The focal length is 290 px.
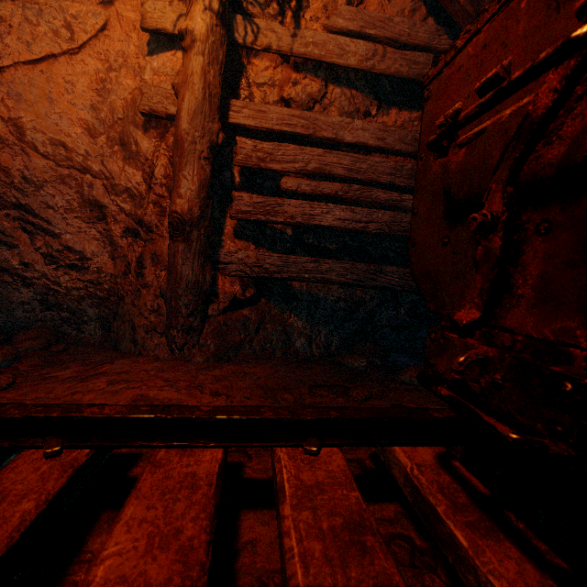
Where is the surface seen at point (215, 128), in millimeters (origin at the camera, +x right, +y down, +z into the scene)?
(-631, -1341, 2391)

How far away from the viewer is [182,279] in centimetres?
237

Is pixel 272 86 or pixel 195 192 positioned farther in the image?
pixel 272 86

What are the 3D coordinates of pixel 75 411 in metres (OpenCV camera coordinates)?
(-0.73, 0.40, 0.98)

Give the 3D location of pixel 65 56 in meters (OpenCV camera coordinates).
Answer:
(-2.13, -2.22, 2.74)

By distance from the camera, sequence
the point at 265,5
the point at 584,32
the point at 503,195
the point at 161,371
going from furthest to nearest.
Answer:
1. the point at 265,5
2. the point at 161,371
3. the point at 503,195
4. the point at 584,32

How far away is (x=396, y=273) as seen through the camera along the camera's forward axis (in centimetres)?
295

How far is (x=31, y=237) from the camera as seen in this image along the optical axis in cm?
294

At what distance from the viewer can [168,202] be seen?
271 centimetres

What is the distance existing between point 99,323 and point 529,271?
11.3 feet

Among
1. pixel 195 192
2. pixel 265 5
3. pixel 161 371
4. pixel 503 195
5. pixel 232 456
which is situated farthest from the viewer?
pixel 265 5

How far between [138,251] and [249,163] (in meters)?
1.36

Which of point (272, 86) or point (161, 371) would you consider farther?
point (272, 86)

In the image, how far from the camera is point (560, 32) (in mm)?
653

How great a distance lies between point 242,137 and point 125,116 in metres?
1.11

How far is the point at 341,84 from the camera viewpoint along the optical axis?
2.92 metres

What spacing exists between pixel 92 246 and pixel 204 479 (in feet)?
9.69

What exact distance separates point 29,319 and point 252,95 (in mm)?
3138

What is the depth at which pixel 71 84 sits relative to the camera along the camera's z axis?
2740mm

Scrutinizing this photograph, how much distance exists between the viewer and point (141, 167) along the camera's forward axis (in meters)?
2.74

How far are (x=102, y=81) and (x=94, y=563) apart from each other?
365cm

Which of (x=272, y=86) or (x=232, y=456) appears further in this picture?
(x=272, y=86)

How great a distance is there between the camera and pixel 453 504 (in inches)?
32.2
